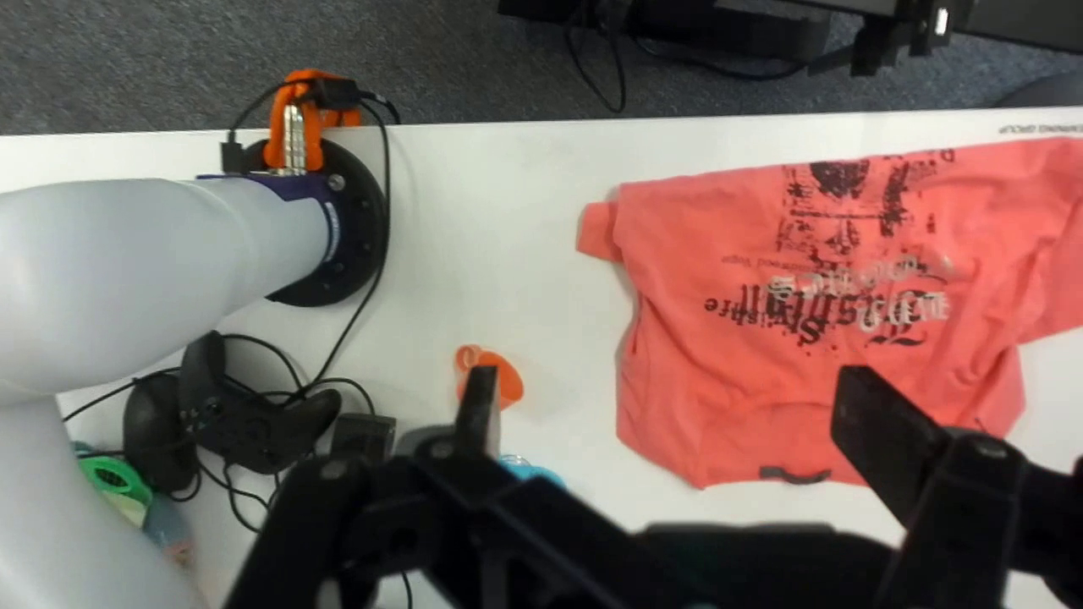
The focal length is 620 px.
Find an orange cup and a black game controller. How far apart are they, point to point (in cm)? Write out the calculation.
Orange cup: pixel (468, 353), depth ≈ 60.9 cm
Black game controller: pixel (261, 436), depth ≈ 56.6 cm
Offset in the image plane ≈ 19.7 cm
Depth offset = 60.9 - 56.6 = 4.3 cm
Total distance = sqrt(offset in the image plane^2 + depth offset^2) = sqrt(19.7^2 + 4.3^2) = 20.2 cm
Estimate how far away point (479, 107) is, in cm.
129.2
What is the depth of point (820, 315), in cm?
56.7
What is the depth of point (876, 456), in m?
0.14
